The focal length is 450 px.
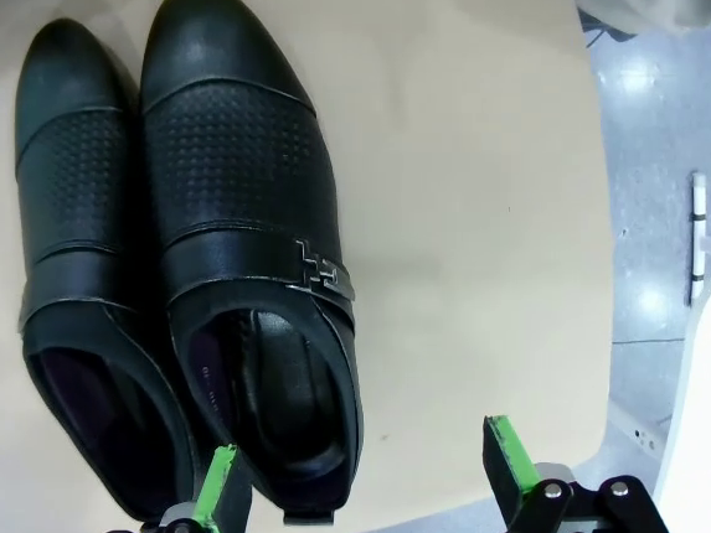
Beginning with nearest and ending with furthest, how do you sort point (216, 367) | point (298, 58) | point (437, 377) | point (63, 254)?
point (63, 254), point (216, 367), point (298, 58), point (437, 377)

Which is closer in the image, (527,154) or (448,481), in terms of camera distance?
(527,154)

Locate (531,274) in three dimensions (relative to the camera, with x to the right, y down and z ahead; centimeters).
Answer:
(11.3, 0.5, 27.5)

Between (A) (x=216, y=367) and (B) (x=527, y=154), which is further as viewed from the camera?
(B) (x=527, y=154)

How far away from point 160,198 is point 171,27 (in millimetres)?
89

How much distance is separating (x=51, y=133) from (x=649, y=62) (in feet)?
5.191

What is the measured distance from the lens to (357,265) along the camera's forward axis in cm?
26.0

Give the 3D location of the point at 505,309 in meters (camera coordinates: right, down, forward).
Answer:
(0.096, 0.027, 0.278)

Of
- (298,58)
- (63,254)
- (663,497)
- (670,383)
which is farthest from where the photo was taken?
(670,383)

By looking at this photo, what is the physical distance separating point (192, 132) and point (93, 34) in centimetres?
12.0

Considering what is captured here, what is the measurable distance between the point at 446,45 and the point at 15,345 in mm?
339

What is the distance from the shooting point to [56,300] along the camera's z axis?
0.495ft

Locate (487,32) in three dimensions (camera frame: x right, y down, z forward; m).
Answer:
(0.078, -0.141, 0.239)

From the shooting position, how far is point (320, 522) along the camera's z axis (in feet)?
0.579

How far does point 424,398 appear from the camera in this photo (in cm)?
28.5

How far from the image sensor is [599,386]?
30.4cm

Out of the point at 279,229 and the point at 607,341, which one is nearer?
the point at 279,229

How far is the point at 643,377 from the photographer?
1.360 meters

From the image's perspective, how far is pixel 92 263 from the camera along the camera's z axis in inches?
6.38

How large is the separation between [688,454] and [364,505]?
0.343m

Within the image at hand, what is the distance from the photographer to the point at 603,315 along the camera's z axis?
0.952ft

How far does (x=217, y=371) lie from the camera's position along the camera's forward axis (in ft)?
0.613

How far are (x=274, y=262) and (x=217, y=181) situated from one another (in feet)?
0.140
